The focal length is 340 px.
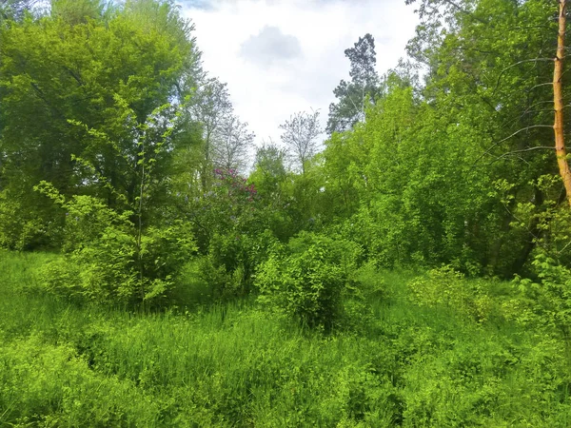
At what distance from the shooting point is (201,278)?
6438mm

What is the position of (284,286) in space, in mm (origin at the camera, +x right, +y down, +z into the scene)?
(-22, 1135, 5230)

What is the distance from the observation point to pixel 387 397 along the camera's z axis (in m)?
3.07

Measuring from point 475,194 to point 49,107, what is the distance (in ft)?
45.7

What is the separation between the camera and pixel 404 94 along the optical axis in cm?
1498

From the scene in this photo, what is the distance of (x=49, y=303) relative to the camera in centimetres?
530

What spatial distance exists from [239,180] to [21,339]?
20.2 ft

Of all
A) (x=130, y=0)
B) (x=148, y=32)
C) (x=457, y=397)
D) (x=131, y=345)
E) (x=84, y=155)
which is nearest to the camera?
(x=457, y=397)

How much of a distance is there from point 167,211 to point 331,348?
21.6 feet

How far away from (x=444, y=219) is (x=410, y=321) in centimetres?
562

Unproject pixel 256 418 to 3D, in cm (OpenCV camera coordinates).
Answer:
(-25, 176, 290)

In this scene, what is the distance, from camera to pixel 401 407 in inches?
119

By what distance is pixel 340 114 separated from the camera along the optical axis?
34.2 metres

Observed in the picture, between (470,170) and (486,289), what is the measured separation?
3.82 metres

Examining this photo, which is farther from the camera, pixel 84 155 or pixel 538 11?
pixel 84 155

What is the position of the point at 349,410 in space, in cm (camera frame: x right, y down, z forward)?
(55, 169, 288)

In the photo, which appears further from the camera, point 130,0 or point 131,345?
point 130,0

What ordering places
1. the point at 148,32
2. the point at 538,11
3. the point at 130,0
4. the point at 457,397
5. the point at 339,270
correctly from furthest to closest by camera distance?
1. the point at 130,0
2. the point at 148,32
3. the point at 538,11
4. the point at 339,270
5. the point at 457,397

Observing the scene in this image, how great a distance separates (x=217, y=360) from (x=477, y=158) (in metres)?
9.00

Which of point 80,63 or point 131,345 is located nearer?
point 131,345

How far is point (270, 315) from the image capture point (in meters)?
5.00

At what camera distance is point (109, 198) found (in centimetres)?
1176

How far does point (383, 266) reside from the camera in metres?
9.81
